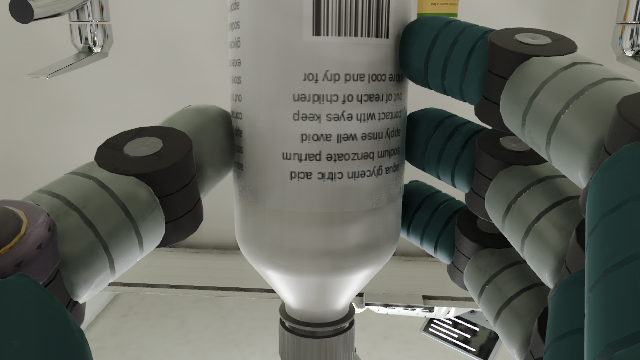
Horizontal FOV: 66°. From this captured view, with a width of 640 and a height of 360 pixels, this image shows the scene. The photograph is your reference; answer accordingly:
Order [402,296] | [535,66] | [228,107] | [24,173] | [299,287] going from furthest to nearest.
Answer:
[24,173]
[228,107]
[402,296]
[299,287]
[535,66]

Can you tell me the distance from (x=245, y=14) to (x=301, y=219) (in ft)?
0.24

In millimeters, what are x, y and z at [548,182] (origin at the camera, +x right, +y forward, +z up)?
(70, 151, -1)

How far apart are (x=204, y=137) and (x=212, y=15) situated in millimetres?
591

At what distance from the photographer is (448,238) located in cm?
19.7

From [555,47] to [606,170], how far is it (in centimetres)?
5.5

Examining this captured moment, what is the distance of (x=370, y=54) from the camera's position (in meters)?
0.17

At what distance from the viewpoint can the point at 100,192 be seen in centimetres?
14.3

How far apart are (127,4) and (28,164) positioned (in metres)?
0.32

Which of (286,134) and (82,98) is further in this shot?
(82,98)

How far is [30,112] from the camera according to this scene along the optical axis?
779 mm

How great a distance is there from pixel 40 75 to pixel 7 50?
0.32 meters

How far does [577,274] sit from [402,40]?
0.10 metres

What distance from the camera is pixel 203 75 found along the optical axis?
740mm

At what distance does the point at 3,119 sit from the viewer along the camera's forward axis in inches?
30.93

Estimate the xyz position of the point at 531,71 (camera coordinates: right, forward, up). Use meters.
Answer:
(0.059, 0.138, 0.030)

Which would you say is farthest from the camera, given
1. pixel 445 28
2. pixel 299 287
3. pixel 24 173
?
pixel 24 173

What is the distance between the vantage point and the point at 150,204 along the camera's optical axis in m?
0.15

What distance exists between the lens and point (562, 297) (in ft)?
0.40

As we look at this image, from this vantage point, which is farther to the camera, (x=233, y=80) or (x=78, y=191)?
(x=233, y=80)

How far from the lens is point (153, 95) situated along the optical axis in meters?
0.76

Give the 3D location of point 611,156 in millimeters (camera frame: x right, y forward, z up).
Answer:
(63, 107, 5)

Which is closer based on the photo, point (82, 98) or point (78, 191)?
point (78, 191)
